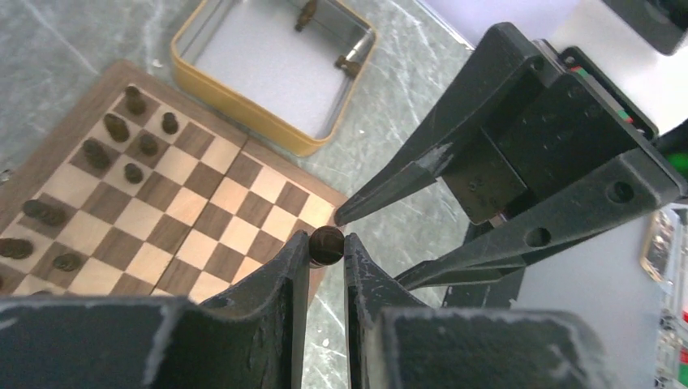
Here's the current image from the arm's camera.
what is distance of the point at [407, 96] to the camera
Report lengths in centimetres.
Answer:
51.4 cm
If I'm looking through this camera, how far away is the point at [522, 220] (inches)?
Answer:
5.8 in
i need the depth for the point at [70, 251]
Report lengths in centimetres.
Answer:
29.5 cm
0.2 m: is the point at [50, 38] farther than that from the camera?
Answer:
yes
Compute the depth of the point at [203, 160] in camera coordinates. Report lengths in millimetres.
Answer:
353 mm
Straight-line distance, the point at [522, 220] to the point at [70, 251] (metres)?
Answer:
0.343 m
